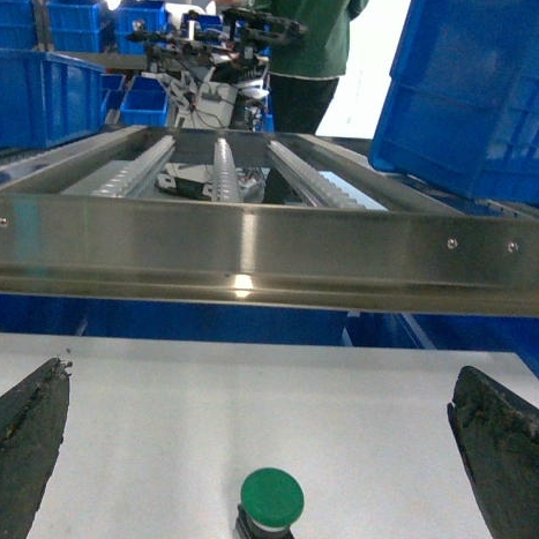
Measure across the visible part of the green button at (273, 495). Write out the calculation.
Physical size: about 3.6 cm
Edge pixels: (251, 518), (292, 477)
Size in pixels = sqrt((292 - 251)^2 + (518 - 477)^2) = 58 px
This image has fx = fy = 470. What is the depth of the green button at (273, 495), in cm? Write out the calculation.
Distance = focal length * physical size / size in pixels = 470 * 3.6 / 58 = 29.2 cm
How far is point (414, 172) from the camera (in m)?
0.598
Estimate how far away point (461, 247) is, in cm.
42.3
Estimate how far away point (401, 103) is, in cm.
62.0
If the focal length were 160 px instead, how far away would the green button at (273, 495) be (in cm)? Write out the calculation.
Distance = focal length * physical size / size in pixels = 160 * 3.6 / 58 = 9.9 cm
